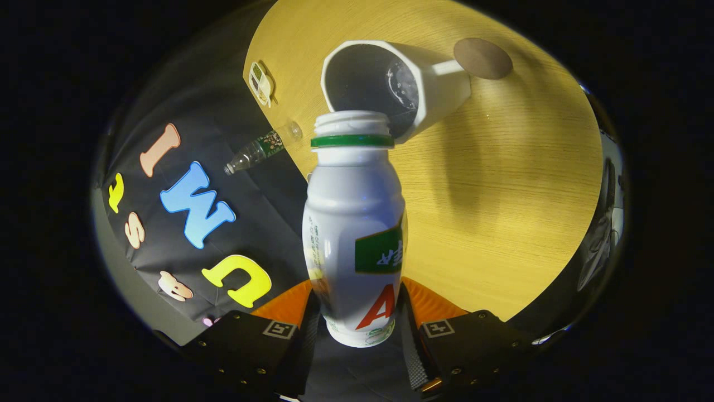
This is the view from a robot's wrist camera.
Compute the depth of the point at (375, 257) in camera coordinates. (Unit: inches)
Answer:
Roughly 3.2 inches.
I need the actual distance from the point at (375, 257) to the point at (491, 98), not the on-screen one. (Unit: inches)
Answer:
roughly 7.6 inches
Am I right that the point at (363, 243) is closer to the camera than the point at (491, 98), or not? Reply YES or NO.
Answer:
YES
The white faceted cup seen at (440, 89): more than 5.2 inches from the lens or not? Reply YES or NO.
Answer:
NO
how much behind the point at (380, 115) is the point at (471, 274)
(Unit: inches)
Answer:
Around 9.0 inches, I think.
What distance is the point at (299, 115) from the camera at in inches?
Answer:
That's 14.5 inches.
